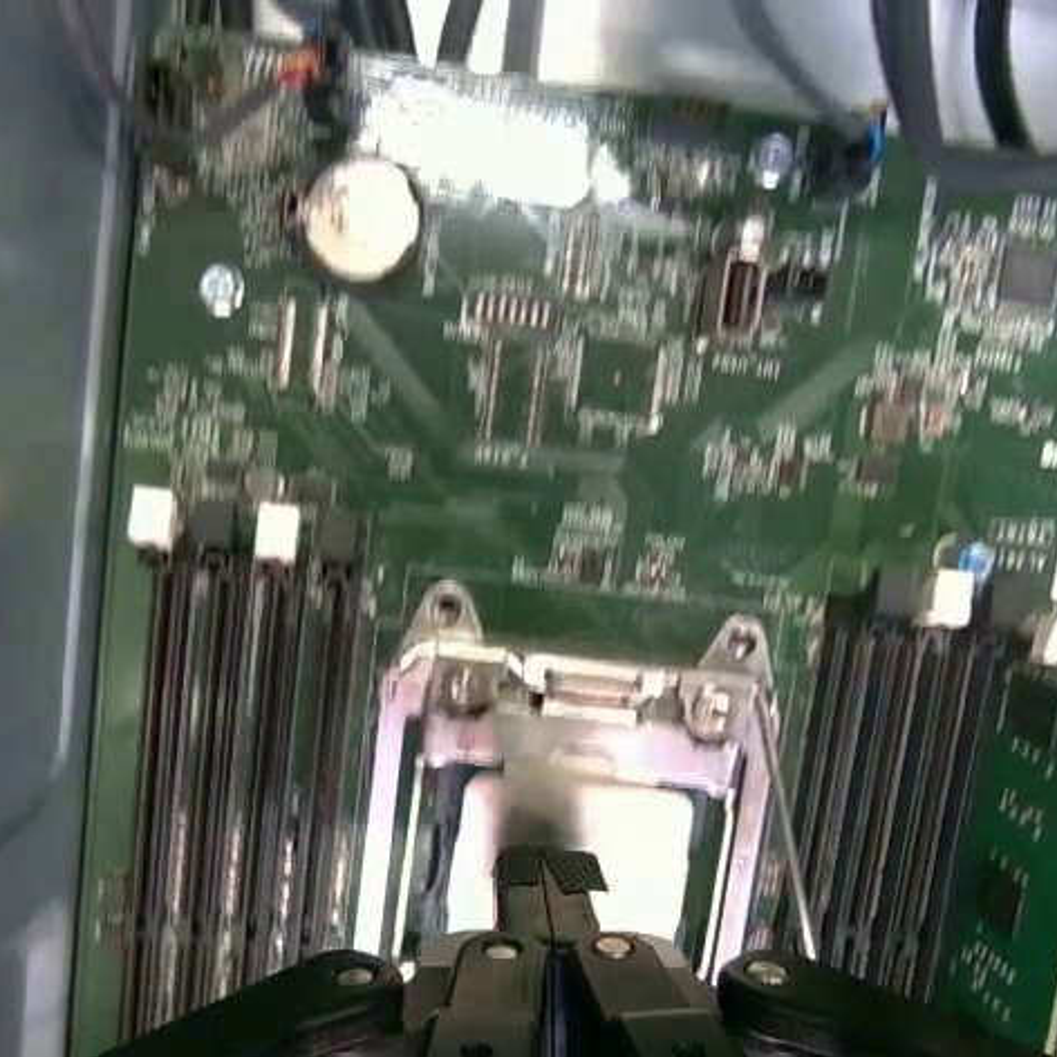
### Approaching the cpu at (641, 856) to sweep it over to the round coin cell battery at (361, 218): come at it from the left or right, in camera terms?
right

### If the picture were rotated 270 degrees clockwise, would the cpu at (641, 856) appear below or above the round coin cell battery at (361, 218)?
above

